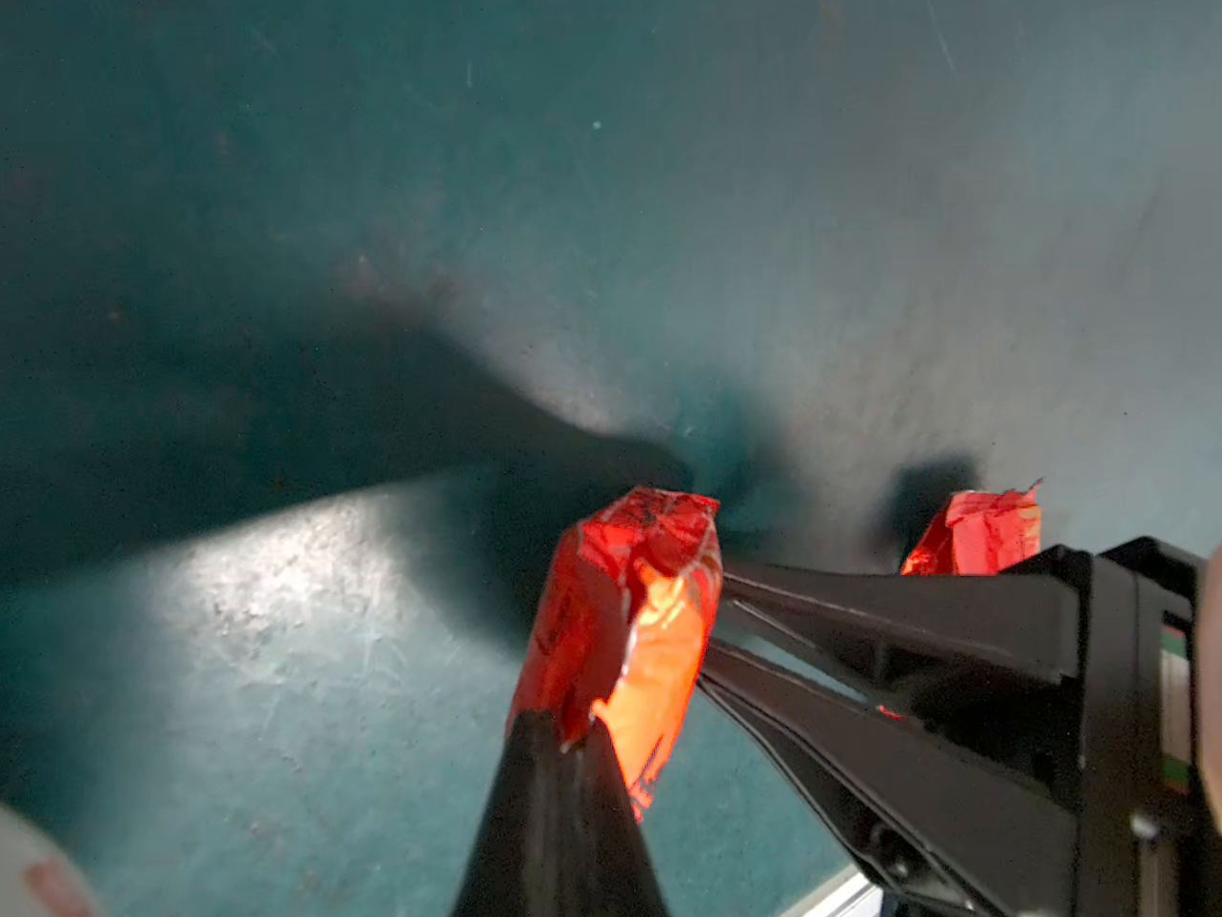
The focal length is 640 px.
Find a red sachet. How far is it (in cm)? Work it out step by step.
Position in the image: (625, 616)
Endpoints: (537, 614), (700, 666)
Apparent size = √((700 − 537)² + (666 − 614)²) = 171 px
Real size ≈ 2.7 cm
Distance from the camera = focal length × real size / apparent size = 640 × 2.7 / 171 = 10.1 cm
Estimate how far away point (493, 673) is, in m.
0.15
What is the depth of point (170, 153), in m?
0.09
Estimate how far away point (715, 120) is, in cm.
13.4
